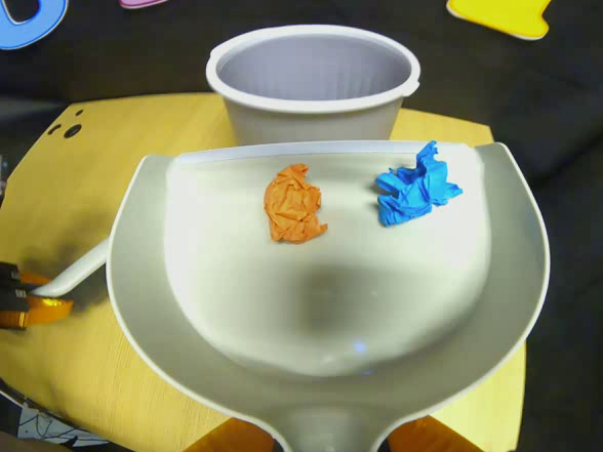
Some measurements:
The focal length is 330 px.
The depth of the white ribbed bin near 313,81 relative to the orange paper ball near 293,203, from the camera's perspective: farther.
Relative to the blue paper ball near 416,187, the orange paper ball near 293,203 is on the left in the image.
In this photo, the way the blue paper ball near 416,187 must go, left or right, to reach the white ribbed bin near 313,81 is left.
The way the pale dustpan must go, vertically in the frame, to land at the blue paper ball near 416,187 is up.
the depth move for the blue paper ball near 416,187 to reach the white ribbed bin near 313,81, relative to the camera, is farther
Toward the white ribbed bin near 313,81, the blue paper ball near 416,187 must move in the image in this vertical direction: up.
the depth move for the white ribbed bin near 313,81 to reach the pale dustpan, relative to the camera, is closer
